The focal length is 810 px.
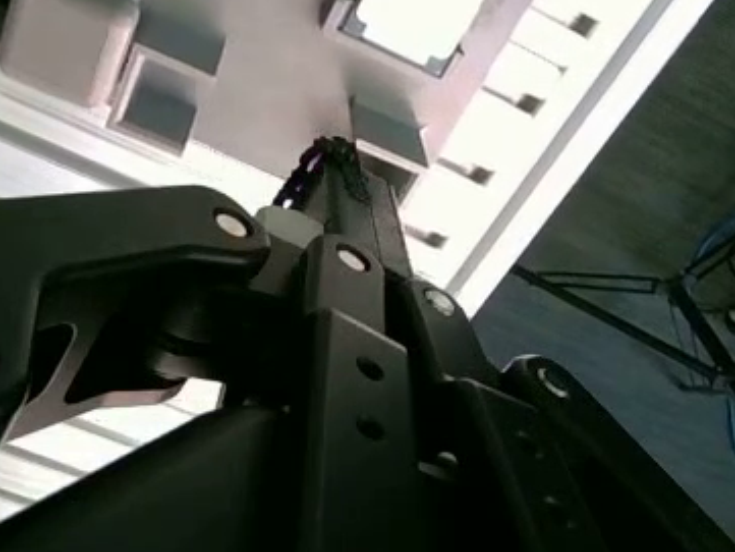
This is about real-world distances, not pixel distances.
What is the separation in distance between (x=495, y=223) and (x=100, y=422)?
251 mm

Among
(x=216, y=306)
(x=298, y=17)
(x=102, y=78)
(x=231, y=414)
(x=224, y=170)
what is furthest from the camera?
(x=224, y=170)

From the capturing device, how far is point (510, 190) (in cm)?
39.0

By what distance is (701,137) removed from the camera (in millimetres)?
1312

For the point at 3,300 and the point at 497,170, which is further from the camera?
the point at 497,170

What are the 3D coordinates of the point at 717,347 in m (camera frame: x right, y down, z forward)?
(0.480, 0.098, 1.162)

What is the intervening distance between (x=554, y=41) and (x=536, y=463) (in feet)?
0.953

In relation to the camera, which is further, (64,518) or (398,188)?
(398,188)

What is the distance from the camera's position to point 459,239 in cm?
40.4

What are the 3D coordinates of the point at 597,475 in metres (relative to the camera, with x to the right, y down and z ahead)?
(0.030, 0.026, 0.111)

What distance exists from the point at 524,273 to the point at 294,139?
0.964m

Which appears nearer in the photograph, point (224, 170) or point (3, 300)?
point (3, 300)

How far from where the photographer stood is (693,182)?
1.358 m

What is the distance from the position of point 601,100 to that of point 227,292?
295 mm

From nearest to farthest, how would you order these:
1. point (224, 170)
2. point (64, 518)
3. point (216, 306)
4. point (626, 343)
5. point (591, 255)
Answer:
point (64, 518)
point (216, 306)
point (224, 170)
point (591, 255)
point (626, 343)

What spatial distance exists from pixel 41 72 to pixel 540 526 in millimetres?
168

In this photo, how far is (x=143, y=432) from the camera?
46.6 centimetres

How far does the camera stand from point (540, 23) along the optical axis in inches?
13.62

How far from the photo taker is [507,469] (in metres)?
0.091

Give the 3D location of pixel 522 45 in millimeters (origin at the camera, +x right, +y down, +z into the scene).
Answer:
(66, -99, 352)

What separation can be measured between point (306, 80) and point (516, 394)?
25.1 centimetres

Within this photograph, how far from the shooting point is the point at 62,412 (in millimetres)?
101

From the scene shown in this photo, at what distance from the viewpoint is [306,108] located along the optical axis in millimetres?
354
